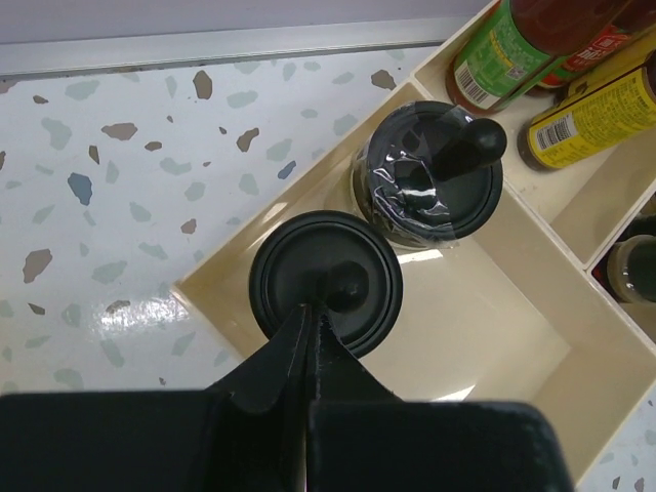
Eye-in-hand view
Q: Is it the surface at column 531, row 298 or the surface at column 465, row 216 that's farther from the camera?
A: The more distant is the surface at column 531, row 298.
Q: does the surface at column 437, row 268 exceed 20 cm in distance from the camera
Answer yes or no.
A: yes
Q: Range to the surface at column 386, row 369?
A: Depth: 26.9 cm.
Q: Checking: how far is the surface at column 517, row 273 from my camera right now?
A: I'd say 27.7 cm.
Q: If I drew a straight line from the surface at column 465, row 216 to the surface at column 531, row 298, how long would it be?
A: Just about 15.7 cm.
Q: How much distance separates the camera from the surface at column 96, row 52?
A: Around 26.8 cm.
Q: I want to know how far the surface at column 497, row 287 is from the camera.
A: Close to 28.9 cm.
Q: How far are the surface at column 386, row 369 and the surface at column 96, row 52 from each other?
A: approx 29.1 cm
